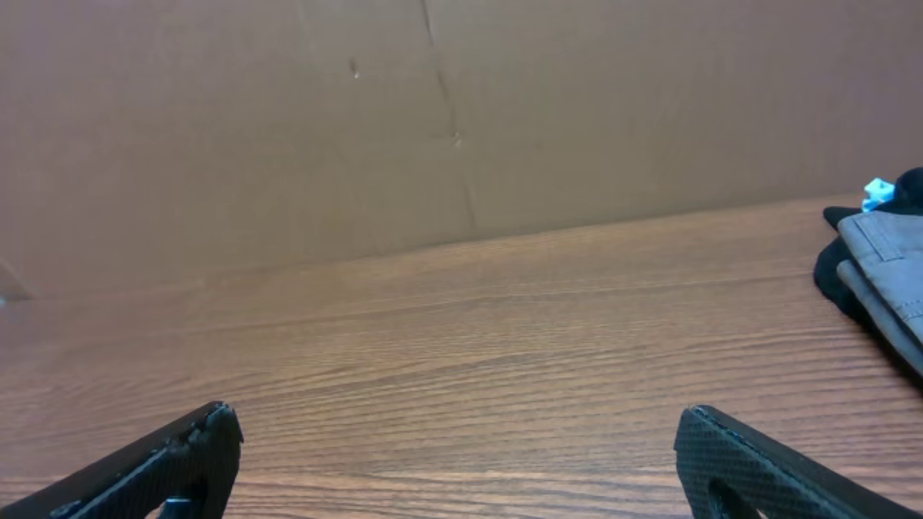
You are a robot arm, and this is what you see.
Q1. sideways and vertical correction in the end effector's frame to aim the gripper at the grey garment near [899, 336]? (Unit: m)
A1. 0.282 metres to the right, 0.098 metres down

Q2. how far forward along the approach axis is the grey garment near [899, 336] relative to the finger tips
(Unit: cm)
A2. 18.0 centimetres

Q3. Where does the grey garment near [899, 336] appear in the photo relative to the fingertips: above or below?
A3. above

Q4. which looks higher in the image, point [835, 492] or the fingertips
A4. the fingertips

